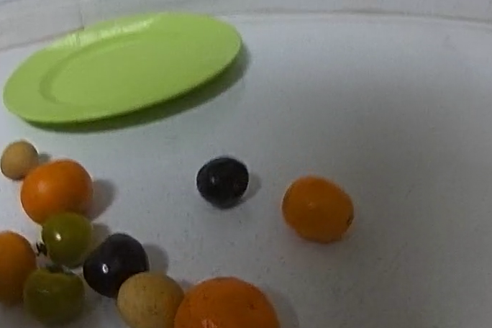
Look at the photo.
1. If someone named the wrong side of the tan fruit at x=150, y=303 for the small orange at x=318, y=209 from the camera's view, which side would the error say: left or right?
left
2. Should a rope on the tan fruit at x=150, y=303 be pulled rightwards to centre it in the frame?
yes
